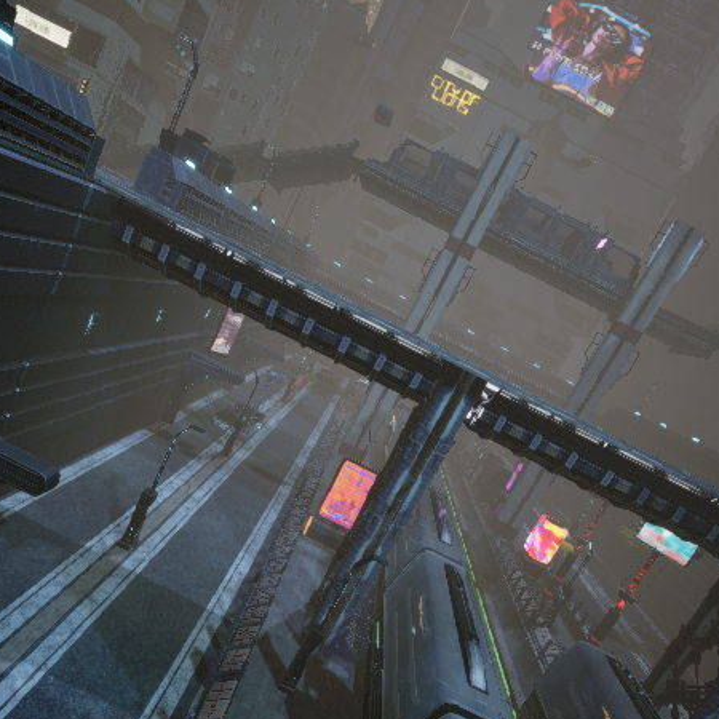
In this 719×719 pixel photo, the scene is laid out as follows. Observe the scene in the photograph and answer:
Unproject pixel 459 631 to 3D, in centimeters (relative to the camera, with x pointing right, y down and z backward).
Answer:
(301, 828, -1496)

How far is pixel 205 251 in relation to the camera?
16824 mm

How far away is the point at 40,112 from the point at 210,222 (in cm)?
1288

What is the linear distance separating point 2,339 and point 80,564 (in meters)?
8.12

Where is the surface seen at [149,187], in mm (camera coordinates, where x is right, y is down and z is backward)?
(-8848, -7116, -21847)

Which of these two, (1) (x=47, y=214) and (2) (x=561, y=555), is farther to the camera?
(2) (x=561, y=555)

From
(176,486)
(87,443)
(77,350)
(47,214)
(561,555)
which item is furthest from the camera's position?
(561,555)

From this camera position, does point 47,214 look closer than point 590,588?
Yes

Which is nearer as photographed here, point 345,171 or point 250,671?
point 250,671

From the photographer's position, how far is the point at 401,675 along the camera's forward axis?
16.8m

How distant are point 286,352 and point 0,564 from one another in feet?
182

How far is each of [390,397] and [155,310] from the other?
2133 cm

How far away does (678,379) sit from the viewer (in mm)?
79826

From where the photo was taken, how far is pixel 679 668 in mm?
20275

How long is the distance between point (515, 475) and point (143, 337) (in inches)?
1314

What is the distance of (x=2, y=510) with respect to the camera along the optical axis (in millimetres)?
17806

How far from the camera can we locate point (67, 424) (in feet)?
66.7

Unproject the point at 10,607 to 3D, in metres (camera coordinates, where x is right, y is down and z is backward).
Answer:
(-10.28, 7.34, -14.28)

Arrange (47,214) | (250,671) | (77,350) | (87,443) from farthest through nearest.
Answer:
(87,443), (77,350), (250,671), (47,214)

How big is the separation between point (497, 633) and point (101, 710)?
21081 mm

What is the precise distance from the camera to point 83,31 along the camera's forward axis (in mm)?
41725

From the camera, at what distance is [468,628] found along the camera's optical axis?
1503 cm

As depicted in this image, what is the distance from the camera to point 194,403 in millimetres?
36803
